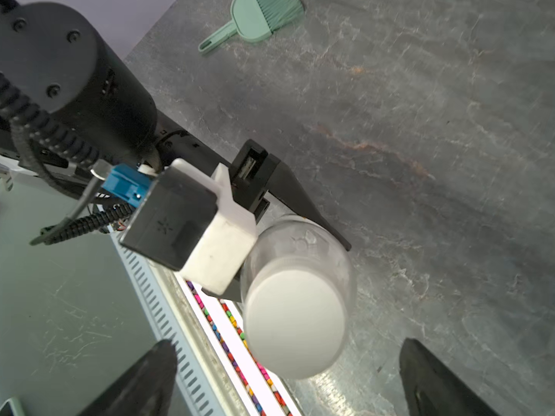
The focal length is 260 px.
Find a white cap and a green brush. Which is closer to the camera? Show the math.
White cap: pixel (295, 316), depth ~ 9.2 cm
Green brush: pixel (264, 8), depth ~ 44.4 cm
Depths: 9.2 < 44.4
Closer to the camera: white cap
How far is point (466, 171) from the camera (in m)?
0.311
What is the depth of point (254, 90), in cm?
42.6
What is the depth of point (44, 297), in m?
0.474
